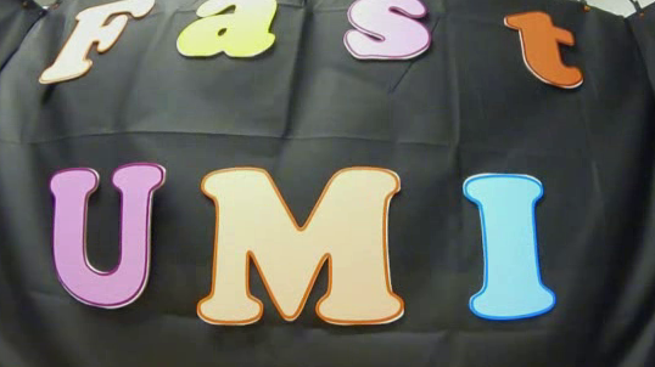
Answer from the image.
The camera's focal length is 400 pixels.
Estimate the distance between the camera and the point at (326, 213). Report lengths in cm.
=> 66.1
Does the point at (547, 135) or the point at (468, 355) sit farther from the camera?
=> point at (547, 135)
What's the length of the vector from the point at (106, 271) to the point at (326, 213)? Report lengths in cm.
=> 43.4
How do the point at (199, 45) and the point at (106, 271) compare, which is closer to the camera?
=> point at (106, 271)
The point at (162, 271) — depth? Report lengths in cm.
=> 64.4
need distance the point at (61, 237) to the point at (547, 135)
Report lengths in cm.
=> 98.5
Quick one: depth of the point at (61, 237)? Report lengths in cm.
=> 62.3
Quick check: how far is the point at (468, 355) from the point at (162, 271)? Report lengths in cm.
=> 56.5
